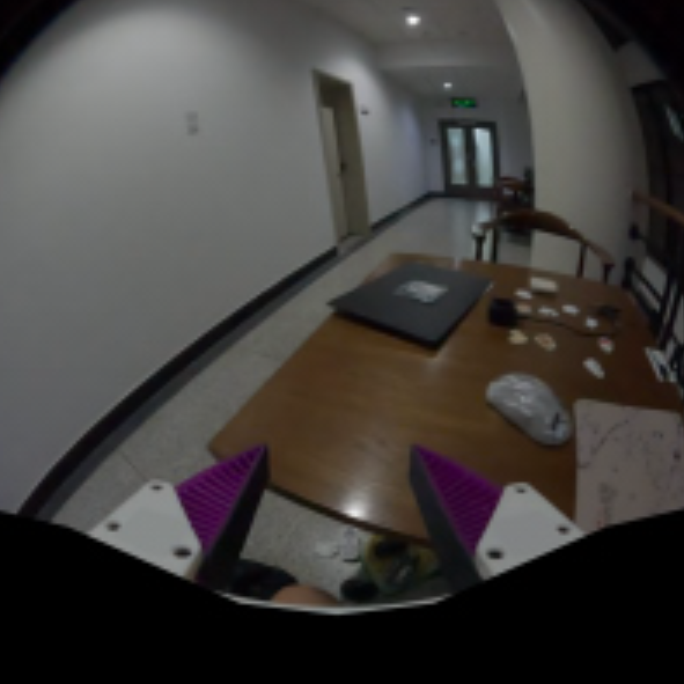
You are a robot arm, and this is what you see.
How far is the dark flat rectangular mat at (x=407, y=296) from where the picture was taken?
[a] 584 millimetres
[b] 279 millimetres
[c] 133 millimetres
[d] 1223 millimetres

[a] 584 millimetres

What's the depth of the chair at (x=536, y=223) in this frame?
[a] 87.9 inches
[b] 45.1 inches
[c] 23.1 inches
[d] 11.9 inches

[b] 45.1 inches

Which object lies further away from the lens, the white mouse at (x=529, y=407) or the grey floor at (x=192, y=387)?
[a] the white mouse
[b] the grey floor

[b] the grey floor

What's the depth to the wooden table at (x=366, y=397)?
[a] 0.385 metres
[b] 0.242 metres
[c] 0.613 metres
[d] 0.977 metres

[a] 0.385 metres

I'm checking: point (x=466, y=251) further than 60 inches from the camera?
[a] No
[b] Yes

[b] Yes

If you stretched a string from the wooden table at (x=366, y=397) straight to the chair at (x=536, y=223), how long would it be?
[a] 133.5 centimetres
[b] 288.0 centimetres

[a] 133.5 centimetres

